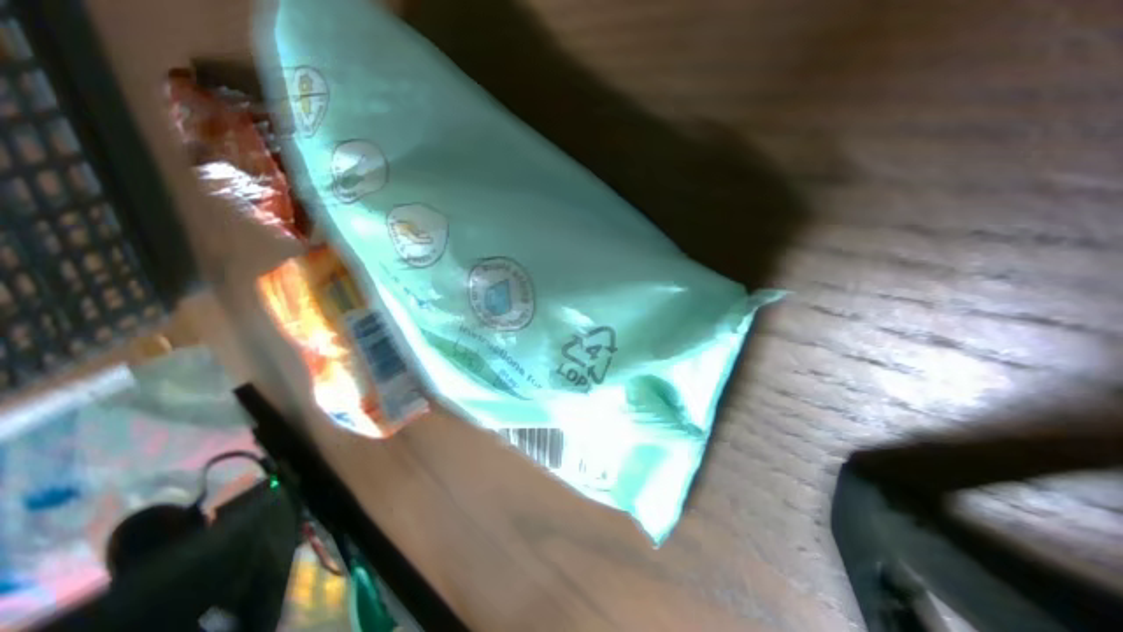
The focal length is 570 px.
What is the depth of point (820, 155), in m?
0.076
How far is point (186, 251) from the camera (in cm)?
55.3
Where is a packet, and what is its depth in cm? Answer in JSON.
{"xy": [571, 327], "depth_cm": 8.7}
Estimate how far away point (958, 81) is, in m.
0.061
